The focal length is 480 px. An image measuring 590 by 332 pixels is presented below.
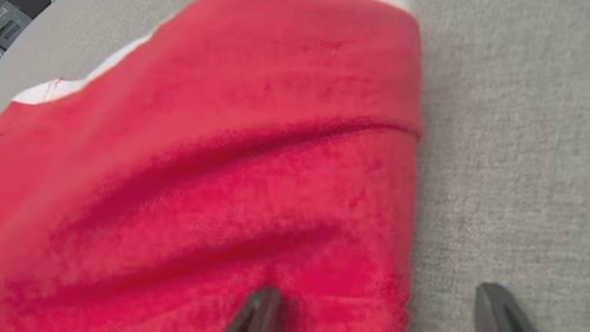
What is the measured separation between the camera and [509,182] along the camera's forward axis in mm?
100

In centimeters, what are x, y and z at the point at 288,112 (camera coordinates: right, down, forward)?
(-0.1, -1.0, 10.2)

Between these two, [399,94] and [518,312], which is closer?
[518,312]

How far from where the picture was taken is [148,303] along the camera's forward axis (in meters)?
0.108

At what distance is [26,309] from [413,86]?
0.100 m

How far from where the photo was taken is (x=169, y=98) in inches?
4.37

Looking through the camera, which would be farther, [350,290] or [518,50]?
[518,50]

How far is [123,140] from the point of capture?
111 mm

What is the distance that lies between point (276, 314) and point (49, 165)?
0.257 feet

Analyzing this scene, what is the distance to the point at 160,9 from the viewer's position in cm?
30.4

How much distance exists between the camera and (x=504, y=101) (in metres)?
0.112

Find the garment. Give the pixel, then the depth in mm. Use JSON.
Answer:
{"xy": [138, 238], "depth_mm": 107}

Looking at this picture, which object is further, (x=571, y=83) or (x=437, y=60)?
(x=437, y=60)

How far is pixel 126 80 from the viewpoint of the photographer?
0.123 m

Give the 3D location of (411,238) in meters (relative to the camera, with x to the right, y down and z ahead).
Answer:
(0.025, 0.015, 0.100)

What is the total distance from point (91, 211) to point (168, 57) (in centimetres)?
3.7

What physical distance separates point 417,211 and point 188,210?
0.051 m

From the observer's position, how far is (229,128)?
10.3 centimetres
